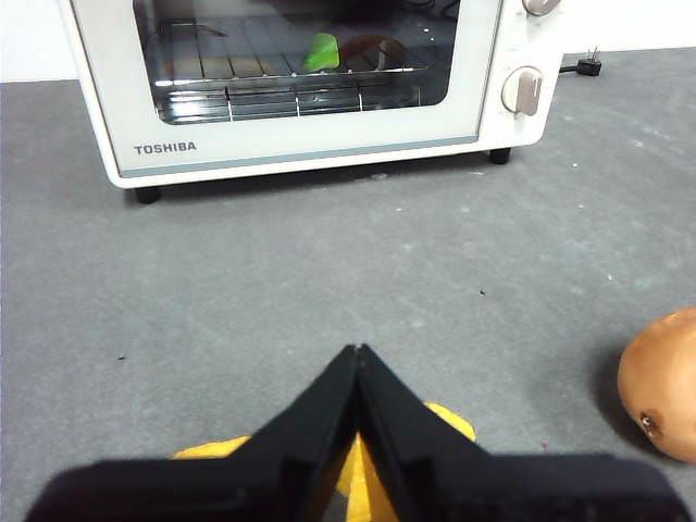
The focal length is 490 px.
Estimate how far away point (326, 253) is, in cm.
35.4
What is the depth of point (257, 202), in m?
0.41
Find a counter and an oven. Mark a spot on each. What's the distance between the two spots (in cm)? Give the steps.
Counter: at (327, 283), depth ~ 32.8 cm
Oven: at (306, 152), depth ~ 39.6 cm
Difference across the image ~ 10.4 cm
Depth difference = 39.6 - 32.8 = 6.8 cm
Straight-line distance = sqrt(difference across the image**2 + depth difference**2) = sqrt(10.4**2 + 6.8**2) = 12.4 cm
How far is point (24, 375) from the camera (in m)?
0.26
